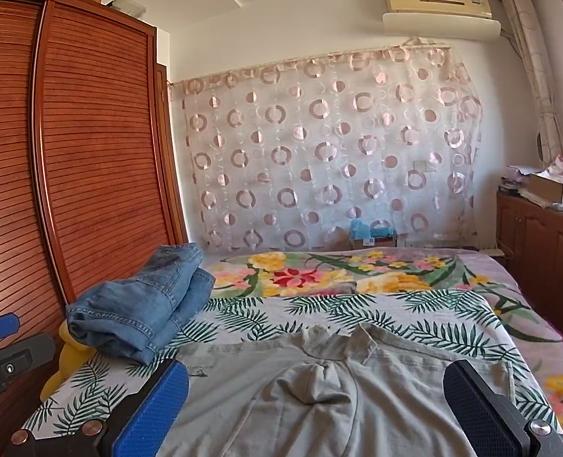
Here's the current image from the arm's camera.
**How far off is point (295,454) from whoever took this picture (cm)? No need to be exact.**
about 21 cm

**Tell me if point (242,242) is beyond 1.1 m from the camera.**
yes

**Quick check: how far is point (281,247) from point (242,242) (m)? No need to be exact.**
about 0.32 m

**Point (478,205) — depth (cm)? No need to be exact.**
about 191 cm

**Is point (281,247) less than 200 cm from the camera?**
no

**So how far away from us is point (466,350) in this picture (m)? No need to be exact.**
about 0.30 m

